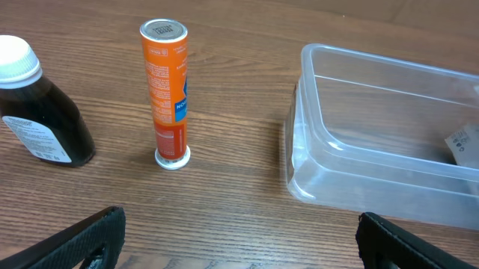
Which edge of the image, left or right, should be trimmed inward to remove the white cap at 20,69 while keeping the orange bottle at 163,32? Left.
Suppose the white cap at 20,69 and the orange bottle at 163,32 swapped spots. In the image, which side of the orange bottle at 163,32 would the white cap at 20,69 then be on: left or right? Right.
